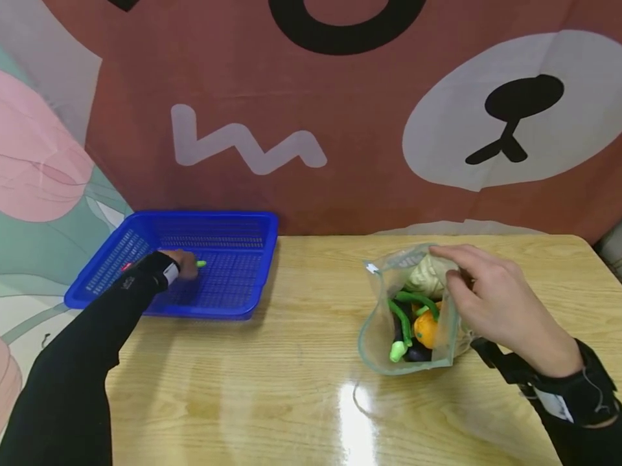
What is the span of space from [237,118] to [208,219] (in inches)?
10.58

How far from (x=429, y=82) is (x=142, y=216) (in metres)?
0.626

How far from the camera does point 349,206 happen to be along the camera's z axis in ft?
2.104

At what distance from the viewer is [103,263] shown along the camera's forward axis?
0.610 meters

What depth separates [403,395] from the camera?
0.474 m

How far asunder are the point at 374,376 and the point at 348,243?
327 millimetres

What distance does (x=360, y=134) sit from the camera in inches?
19.71

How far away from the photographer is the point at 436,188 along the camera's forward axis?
1.925 feet

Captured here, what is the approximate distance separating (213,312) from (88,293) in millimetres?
245

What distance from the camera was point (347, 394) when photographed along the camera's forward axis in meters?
0.479

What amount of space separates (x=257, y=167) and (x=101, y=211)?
341 millimetres

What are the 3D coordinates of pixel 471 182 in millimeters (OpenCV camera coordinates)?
(299, -105, 572)

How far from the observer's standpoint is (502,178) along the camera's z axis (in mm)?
565

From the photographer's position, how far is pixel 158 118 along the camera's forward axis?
1.754 feet

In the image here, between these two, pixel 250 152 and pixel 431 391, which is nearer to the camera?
pixel 431 391

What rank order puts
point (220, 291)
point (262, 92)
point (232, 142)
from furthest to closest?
point (220, 291), point (232, 142), point (262, 92)

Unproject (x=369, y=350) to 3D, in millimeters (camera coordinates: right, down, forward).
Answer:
(76, 170, 397)

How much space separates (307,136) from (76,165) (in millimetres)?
419

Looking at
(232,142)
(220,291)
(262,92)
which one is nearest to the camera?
(262,92)

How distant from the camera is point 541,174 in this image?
55.4 centimetres

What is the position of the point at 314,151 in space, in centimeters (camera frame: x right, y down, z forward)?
(0.6, -15.6, 52.6)

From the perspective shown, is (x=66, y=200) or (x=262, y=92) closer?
(x=262, y=92)
